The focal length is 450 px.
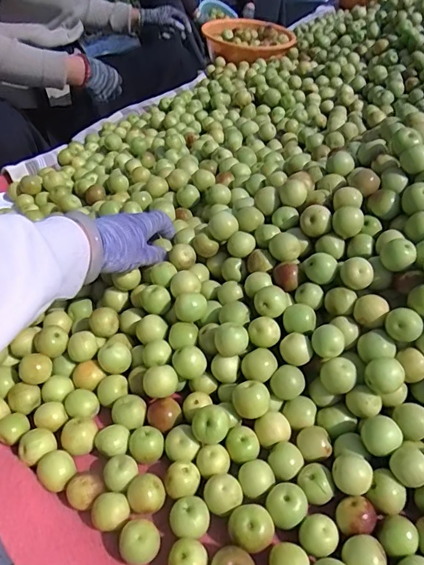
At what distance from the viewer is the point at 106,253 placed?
451 mm

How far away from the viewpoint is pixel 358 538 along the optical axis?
349mm

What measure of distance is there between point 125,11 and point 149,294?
1.09m

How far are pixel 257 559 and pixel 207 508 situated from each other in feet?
0.18

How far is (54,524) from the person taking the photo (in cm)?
36.9

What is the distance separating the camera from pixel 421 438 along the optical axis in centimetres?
40.0

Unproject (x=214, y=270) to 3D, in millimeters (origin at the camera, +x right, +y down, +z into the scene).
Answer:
(3, -14, 547)

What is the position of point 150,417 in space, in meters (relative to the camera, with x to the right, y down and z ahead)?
(-0.060, 0.131, 0.438)

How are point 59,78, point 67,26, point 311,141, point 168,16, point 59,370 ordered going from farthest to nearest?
1. point 168,16
2. point 67,26
3. point 59,78
4. point 311,141
5. point 59,370

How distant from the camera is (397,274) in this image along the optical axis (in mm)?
453

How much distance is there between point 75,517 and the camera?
0.38 metres

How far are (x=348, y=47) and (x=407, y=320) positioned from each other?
0.95 meters

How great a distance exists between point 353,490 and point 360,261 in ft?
0.68

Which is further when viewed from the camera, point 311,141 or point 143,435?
point 311,141

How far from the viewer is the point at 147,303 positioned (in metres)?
0.50

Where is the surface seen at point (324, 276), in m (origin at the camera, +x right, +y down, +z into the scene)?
(0.117, -0.006, 0.467)

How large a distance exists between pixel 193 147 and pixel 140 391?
53.3 centimetres

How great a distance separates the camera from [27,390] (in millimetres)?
459

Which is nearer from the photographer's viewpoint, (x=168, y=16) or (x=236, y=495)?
(x=236, y=495)

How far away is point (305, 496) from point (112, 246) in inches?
11.42

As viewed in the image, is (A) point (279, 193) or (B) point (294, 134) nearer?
(A) point (279, 193)

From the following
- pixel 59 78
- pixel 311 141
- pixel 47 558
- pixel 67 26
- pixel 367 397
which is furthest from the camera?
pixel 67 26

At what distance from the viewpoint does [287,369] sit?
0.44 metres
